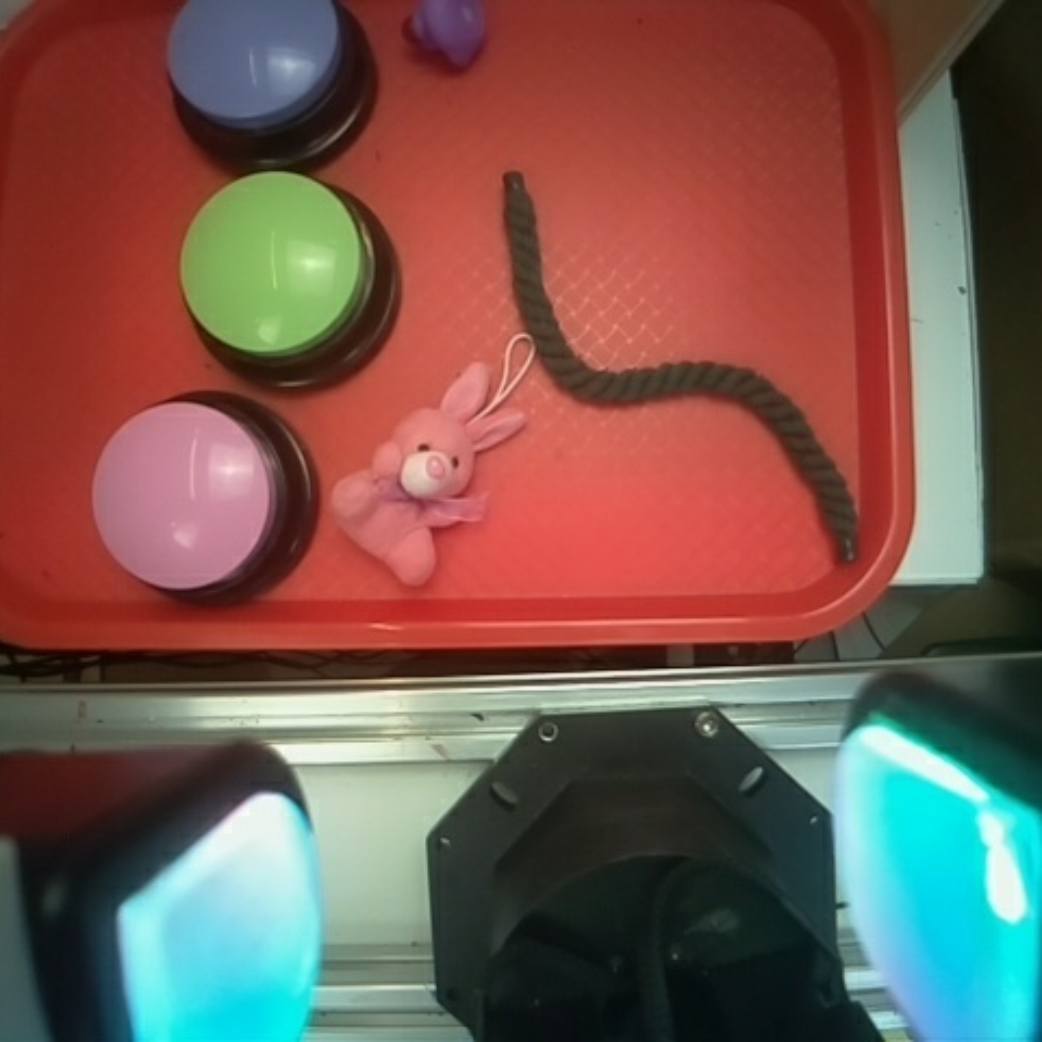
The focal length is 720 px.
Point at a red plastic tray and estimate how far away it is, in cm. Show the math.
Position in the image: (704, 146)
Edge pixels: (424, 61), (424, 645)
Size in the image = 645 - 61 = 584 px
Actual size ≈ 24.8 cm
Distance from the camera = focal length × actual size / size in the image = 720 × 24.8 / 584 = 30.6 cm
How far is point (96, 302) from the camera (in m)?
0.294
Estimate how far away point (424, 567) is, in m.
0.283
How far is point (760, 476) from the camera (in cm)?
30.1
